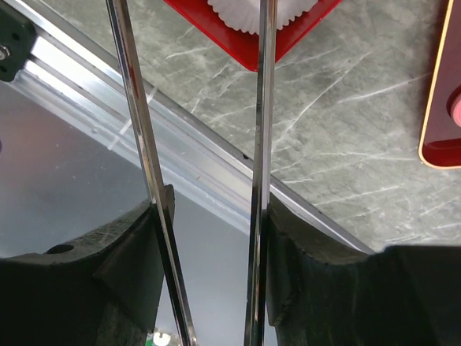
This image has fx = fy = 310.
Which way, left or right, would I slide the gripper in a photo edit to move it away from the pink cookie located at (458, 115)?
A: right
B: left
B
Does the left side of the frame lie nearer to the pink cookie located at (458, 115) than the right side does?
A: no
B: yes
A
